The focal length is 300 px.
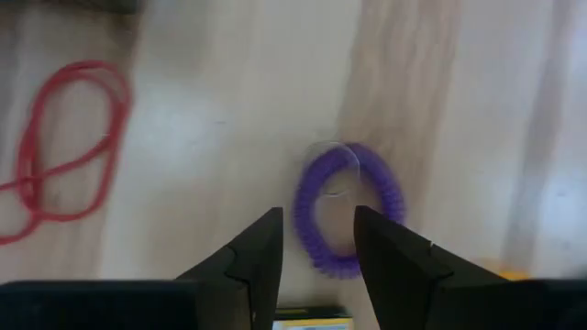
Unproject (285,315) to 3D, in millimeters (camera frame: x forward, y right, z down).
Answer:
(126, -4, 63)

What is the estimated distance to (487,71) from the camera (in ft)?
0.45

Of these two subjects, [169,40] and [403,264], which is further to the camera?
[169,40]

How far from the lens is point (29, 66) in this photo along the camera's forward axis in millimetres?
117

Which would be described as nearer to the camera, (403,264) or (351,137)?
(403,264)

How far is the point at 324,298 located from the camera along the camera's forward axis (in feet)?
0.44

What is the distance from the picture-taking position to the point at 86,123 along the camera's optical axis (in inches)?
4.73

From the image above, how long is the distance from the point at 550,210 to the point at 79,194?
21.6 cm

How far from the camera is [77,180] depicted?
12.0cm

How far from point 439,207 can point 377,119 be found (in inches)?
1.99

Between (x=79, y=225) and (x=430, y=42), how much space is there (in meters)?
0.17

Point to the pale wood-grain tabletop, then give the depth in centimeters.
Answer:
(229,109), 12.6 centimeters

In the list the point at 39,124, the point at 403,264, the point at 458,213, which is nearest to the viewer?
the point at 403,264

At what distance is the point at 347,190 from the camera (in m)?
0.13

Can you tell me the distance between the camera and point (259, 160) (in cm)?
12.8

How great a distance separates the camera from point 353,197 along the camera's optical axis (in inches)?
5.24

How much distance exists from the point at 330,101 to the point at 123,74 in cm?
8.7

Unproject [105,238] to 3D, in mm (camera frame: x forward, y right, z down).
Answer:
(123, -79, 30)
